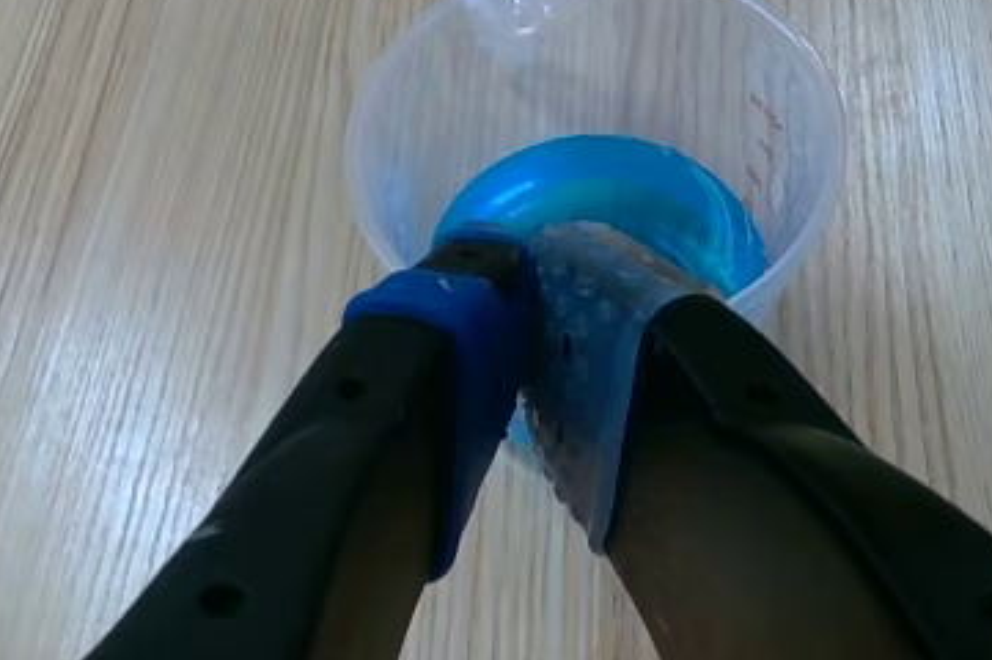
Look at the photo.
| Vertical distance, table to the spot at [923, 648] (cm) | 17.9 |
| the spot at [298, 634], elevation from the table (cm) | 18.4 |
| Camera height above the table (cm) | 25.0 |
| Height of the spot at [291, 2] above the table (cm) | 0.0 |
